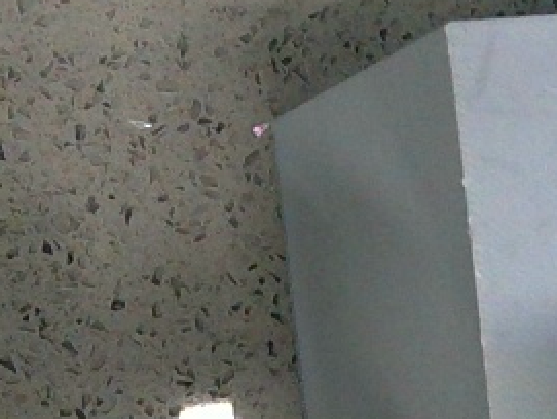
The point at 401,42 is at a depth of 173 millimetres.
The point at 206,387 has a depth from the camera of 161 millimetres.
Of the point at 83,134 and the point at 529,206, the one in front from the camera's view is the point at 529,206.
